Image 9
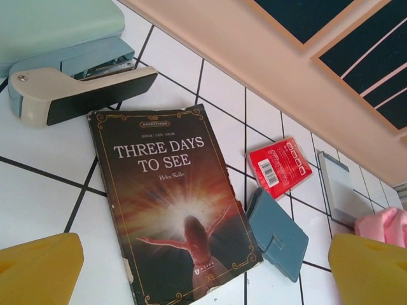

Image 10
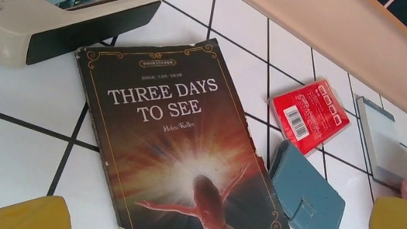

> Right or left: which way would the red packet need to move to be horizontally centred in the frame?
left
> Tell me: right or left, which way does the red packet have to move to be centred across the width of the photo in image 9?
left
